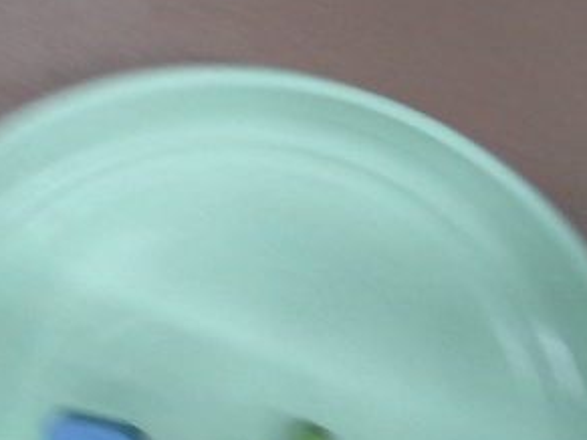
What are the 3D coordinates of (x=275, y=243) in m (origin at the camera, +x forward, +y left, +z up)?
(0.191, 0.005, -0.006)

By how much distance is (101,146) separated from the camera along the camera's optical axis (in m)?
0.179

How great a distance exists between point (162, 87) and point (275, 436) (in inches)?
3.57

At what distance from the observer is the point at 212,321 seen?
0.194 m

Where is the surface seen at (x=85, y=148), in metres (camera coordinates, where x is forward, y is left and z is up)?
(0.178, 0.048, 0.016)

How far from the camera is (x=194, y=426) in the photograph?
0.644 feet

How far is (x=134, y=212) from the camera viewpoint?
0.619 feet

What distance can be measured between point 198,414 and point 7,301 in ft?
0.185

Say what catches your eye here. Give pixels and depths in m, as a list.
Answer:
- green plate (239, 206): 0.190 m

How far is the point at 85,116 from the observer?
171 mm

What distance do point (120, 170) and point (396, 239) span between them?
0.067m

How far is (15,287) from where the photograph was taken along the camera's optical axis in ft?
0.619

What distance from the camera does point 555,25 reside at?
19.3 cm

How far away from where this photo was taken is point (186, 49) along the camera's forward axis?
0.194 meters

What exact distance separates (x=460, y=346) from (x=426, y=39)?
0.073 metres
